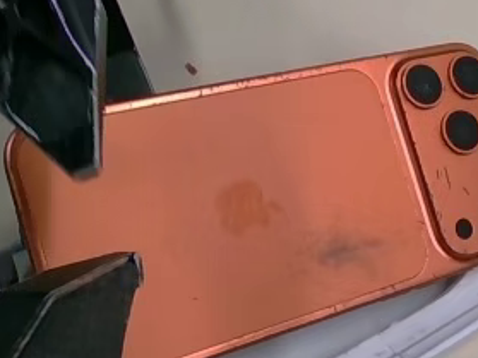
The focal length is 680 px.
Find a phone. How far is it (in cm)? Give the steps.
Pixel: (280, 201)
Edges: (233, 82), (312, 321)
Span in pixels = sqrt((312 - 233)^2 + (321 - 82)^2) = 252 px
Real span ≈ 7.8 cm
Distance from the camera = focal length * real span / span in pixels = 680 * 7.8 / 252 = 21.0 cm
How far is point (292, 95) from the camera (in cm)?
21.9
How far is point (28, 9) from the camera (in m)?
0.102
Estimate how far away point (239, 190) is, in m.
0.205
